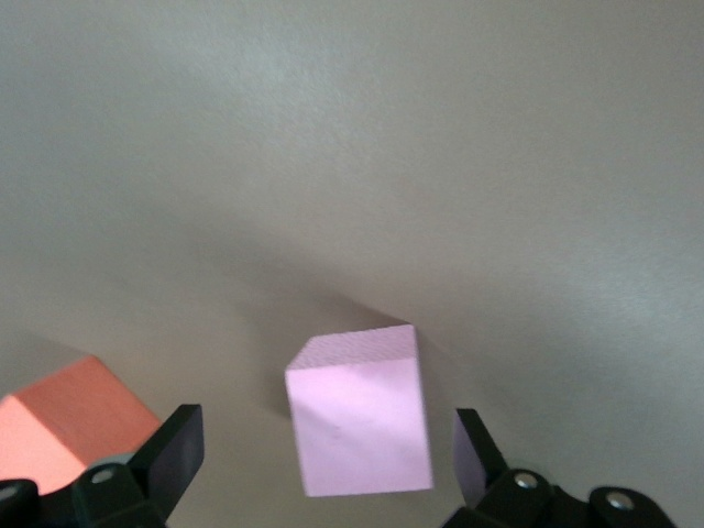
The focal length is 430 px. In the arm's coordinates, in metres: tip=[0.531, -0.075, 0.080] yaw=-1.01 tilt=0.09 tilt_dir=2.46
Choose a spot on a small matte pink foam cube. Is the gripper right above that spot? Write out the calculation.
Small matte pink foam cube: pixel (353, 384)
Where the gripper would land: (338, 399)
Gap right in the picture ~ 0.008 m
Gap up in the picture ~ 0.007 m
Picture right, in the arm's axes = (cos(yaw), sin(yaw)) = (cos(-1.01), sin(-1.01)) = (0.532, -0.847)
Picture up, in the arm's axes = (-sin(yaw), cos(yaw)) = (0.847, 0.532)
Move = gap right * picture right + gap up * picture up = 0.008 * (0.532, -0.847) + 0.007 * (0.847, 0.532) = (0.010, -0.003) m
Goal = tip + move = (0.531, -0.075) + (0.010, -0.003) = (0.541, -0.078) m
Distance to move = sqrt(0.010**2 + (-0.003)**2) = 0.010 m
Lined up (within 0.02 m)? 0.010 < 0.02, so yes
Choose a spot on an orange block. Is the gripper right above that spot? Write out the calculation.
Orange block: pixel (74, 418)
Where the gripper would land: (338, 399)
Gap right in the picture ~ -0.147 m
Gap up in the picture ~ -0.024 m
Picture right, in the arm's axes = (cos(yaw), sin(yaw)) = (cos(-1.01), sin(-1.01)) = (0.532, -0.847)
Picture up, in the arm's axes = (-sin(yaw), cos(yaw)) = (0.847, 0.532)
Move = gap right * picture right + gap up * picture up = -0.147 * (0.532, -0.847) + (-0.024) * (0.847, 0.532) = (-0.099, 0.112) m
Goal = tip + move = (0.531, -0.075) + (-0.099, 0.112) = (0.432, 0.037) m
Distance to move = sqrt((-0.099)**2 + 0.112**2) = 0.149 m
Lined up (within 0.02 m)? 0.149 >= 0.02, so no
